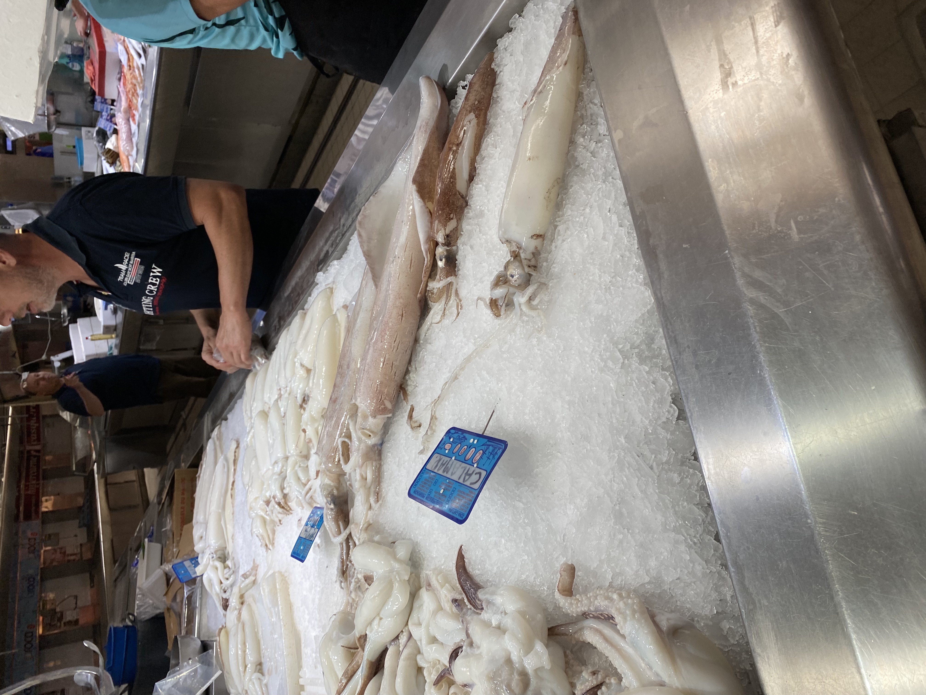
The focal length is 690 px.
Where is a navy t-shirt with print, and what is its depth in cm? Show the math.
Pixel: (164, 240)
Edge pixels: (25, 226), (292, 243)
Size in the image = √((292 − 25)² + (243 − 226)²) = 268 px
True size ≈ 62.1 cm
Distance from the camera = focal length × true size / size in the image = 690 × 62.1 / 268 = 159.9 cm
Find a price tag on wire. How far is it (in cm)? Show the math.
Pixel: (456, 473)
Edge pixels: (429, 507), (490, 418)
Size in the image = √((490 − 429)² + (507 − 418)²) = 108 px
True size ≈ 12.5 cm
Distance from the camera = focal length × true size / size in the image = 690 × 12.5 / 108 = 79.9 cm
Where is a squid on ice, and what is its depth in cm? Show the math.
Pixel: (399, 288)
Edge pixels: (358, 522), (436, 84)
Size in the image = √((436 − 358)² + (522 − 84)²) = 445 px
True size ≈ 62.4 cm
Distance from the camera = focal length × true size / size in the image = 690 × 62.4 / 445 = 96.8 cm
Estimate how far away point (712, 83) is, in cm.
63.6
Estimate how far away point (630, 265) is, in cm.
72.8
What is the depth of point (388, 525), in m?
0.98
